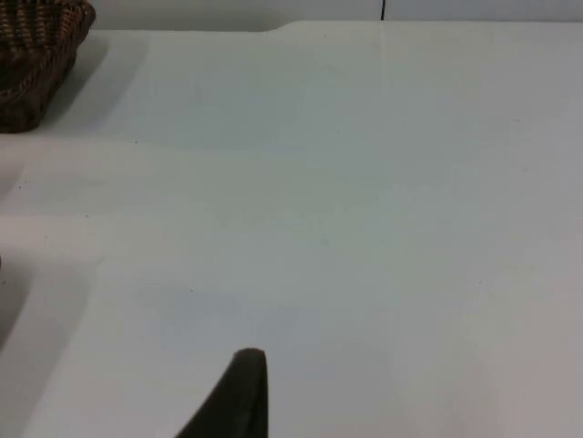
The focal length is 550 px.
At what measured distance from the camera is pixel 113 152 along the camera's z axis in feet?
1.889

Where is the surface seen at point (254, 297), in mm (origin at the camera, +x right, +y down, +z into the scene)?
(-30, 52, 456)

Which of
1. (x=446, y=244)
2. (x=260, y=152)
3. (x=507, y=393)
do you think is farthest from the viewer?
(x=260, y=152)

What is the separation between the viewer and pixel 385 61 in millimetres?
671

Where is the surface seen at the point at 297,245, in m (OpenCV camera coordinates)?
(0.006, 0.010, 0.491)

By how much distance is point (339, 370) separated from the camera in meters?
0.412

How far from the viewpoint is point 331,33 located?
28.18 inches

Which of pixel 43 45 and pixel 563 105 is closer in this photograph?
pixel 563 105

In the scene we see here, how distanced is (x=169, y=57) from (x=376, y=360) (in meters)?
0.465

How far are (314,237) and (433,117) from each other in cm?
21.3

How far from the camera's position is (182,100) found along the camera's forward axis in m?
0.630

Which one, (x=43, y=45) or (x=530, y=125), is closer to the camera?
(x=530, y=125)

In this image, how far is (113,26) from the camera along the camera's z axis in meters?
0.757

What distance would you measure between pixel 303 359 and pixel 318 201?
16.6 cm

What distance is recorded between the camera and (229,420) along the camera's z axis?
0.275 feet

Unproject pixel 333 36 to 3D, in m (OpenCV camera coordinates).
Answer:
(0.055, -0.251, 0.709)

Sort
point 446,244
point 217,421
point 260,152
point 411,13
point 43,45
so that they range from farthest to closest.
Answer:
point 411,13 → point 43,45 → point 260,152 → point 446,244 → point 217,421

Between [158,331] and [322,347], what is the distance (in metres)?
0.129

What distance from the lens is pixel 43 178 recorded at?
553 millimetres

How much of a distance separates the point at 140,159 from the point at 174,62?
17.2cm

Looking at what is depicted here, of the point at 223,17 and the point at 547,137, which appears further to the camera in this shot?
the point at 223,17

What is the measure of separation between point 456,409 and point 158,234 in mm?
287

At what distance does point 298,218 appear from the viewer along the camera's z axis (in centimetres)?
51.1
